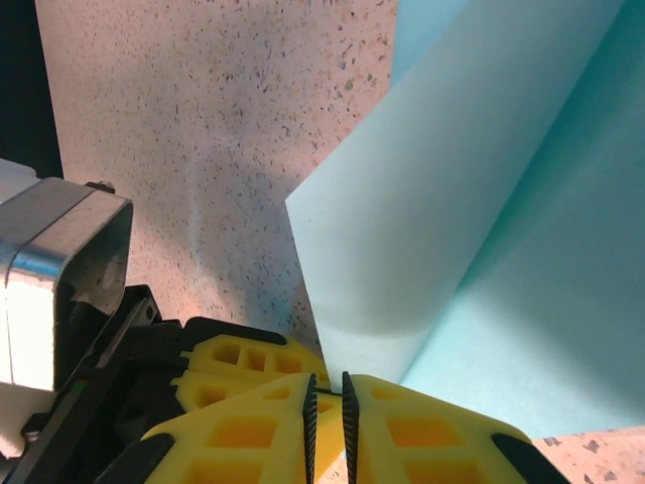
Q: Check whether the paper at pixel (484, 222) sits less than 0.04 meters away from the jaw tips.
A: no
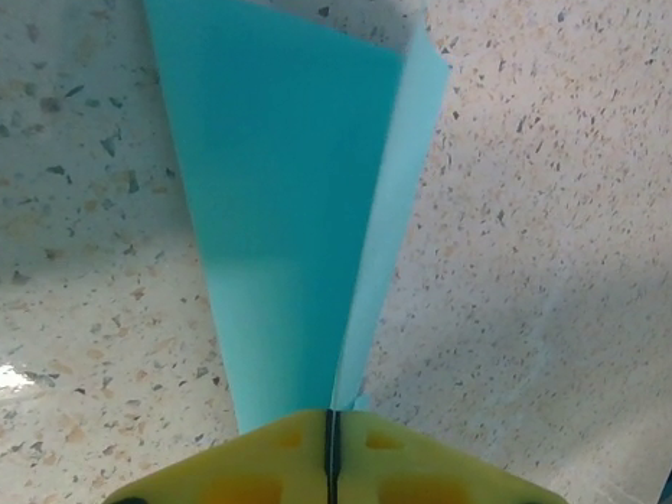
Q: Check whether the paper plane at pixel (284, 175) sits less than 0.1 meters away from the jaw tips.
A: yes
